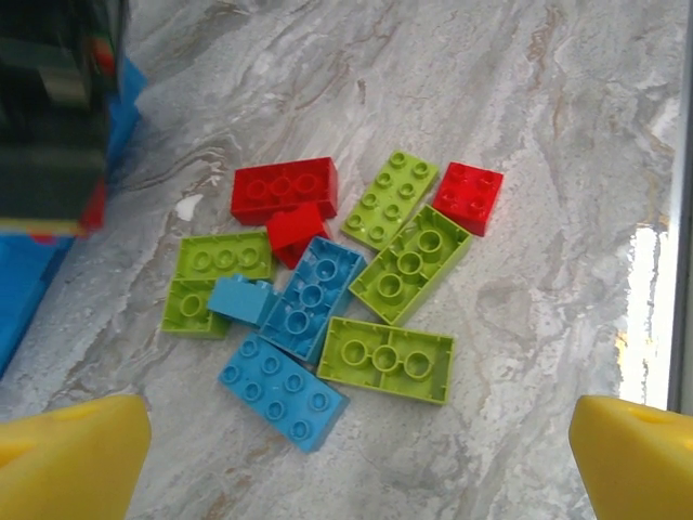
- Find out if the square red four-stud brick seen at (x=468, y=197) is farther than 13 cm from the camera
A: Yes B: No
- A
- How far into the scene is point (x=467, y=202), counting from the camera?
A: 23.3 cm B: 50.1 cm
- A
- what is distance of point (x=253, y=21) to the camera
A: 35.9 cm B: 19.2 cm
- A
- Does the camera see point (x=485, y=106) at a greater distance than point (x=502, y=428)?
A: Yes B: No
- A
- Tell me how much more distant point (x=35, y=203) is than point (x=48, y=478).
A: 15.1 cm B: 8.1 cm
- B
